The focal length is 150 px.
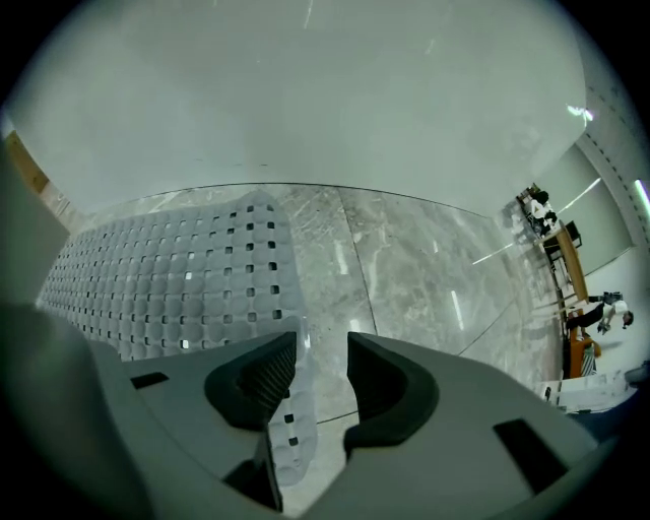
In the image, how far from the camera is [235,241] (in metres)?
0.181

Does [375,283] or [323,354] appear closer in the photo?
[323,354]

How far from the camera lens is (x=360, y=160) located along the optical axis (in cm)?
22.4

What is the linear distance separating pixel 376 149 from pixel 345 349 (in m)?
0.286

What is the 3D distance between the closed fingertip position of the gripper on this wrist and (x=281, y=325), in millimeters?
66

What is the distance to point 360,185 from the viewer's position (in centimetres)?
27.4

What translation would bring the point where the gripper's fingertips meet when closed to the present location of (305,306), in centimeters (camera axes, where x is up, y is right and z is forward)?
(-0.6, -1.4, 6.5)

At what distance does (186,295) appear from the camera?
0.141 m

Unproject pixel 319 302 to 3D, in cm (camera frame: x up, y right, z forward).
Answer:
(-5.5, -0.5, 17.7)

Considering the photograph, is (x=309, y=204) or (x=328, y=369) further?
(x=309, y=204)

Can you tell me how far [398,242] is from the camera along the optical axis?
24.6 centimetres

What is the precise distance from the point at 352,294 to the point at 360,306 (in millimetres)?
18

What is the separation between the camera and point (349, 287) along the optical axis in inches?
7.60

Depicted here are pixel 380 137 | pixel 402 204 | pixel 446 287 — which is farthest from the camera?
pixel 402 204

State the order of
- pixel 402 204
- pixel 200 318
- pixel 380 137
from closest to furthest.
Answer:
pixel 200 318, pixel 380 137, pixel 402 204

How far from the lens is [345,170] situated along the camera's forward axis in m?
0.239

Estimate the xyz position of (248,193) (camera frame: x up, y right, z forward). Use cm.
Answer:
(9.9, -12.0, 22.0)

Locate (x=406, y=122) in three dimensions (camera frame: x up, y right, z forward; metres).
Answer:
(0.193, 0.121, 0.162)

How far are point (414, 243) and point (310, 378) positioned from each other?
266 mm

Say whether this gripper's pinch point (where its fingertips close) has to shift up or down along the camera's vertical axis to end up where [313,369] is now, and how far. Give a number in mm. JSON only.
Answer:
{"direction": "down", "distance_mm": 70}

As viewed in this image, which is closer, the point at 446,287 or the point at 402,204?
the point at 446,287

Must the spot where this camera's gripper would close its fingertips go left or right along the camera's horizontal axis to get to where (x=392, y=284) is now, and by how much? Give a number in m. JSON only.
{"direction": "right", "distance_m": 0.108}

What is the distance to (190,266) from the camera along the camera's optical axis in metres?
0.155

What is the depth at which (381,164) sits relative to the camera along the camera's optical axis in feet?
0.760

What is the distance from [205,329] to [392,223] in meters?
0.317

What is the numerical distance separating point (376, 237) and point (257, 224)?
0.592 feet

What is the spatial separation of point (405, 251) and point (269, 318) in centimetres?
23.0
